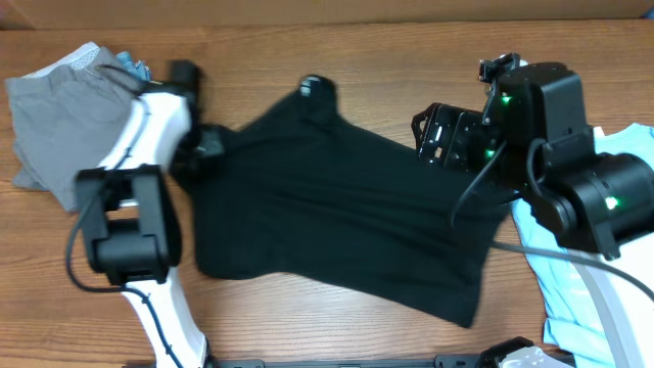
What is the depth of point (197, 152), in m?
0.83
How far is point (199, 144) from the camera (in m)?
0.81
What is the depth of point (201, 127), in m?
0.78
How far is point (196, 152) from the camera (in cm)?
82.5
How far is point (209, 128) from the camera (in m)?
0.86
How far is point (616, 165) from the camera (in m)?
0.37
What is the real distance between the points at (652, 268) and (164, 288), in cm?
49.2
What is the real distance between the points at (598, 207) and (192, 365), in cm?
54.7
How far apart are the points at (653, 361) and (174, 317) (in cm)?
50.7
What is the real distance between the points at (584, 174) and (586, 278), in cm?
9.5
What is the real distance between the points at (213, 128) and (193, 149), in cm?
7.0
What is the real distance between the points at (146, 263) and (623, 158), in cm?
48.0
